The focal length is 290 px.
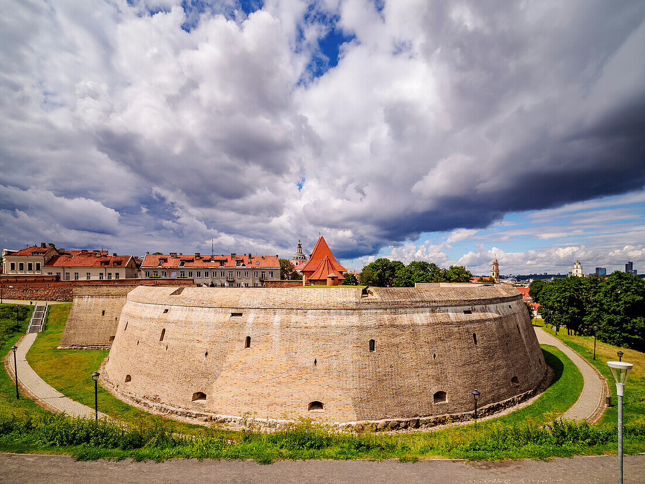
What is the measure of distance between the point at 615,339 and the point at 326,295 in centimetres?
3693

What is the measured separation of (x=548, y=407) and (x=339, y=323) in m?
14.2

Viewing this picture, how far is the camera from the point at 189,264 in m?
54.9

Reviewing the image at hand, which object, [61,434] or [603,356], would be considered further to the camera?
[603,356]

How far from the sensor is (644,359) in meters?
27.0

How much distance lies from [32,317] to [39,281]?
340 inches

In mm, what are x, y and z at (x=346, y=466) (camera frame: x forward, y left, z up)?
(9555, -781, -7474)

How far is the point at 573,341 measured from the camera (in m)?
34.0

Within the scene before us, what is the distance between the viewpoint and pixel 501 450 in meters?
10.4

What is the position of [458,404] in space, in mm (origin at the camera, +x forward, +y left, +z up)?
(16248, -7674, -9224)

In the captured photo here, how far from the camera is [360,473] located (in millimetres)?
9197

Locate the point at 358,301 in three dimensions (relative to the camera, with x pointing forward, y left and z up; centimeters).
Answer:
(1627, -205, -341)

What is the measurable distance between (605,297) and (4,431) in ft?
169

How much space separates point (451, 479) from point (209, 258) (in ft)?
182

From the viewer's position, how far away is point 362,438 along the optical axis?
11352mm

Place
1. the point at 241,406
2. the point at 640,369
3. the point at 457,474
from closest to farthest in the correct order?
the point at 457,474 < the point at 241,406 < the point at 640,369

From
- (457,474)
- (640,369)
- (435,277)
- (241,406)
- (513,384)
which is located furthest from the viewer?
(435,277)

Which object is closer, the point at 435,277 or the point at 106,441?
the point at 106,441

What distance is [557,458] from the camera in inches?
387

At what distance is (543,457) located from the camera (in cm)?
980

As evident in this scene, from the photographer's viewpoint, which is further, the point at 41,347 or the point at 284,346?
the point at 41,347

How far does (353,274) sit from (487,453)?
22.3 meters

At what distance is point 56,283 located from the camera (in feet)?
126
